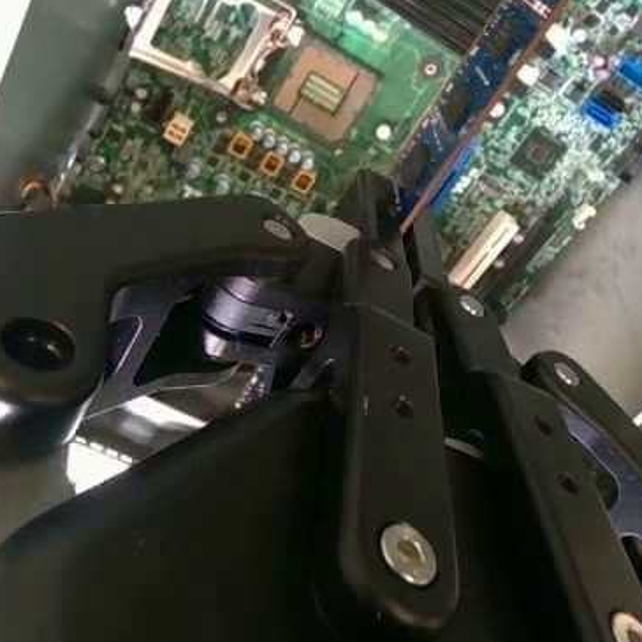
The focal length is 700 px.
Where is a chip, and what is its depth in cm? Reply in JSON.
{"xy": [539, 150], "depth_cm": 35.6}
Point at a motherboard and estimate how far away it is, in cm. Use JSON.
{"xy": [359, 9], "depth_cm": 32.3}
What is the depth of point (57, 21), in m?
0.22
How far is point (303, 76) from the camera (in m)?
0.34
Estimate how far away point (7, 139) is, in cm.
23.7
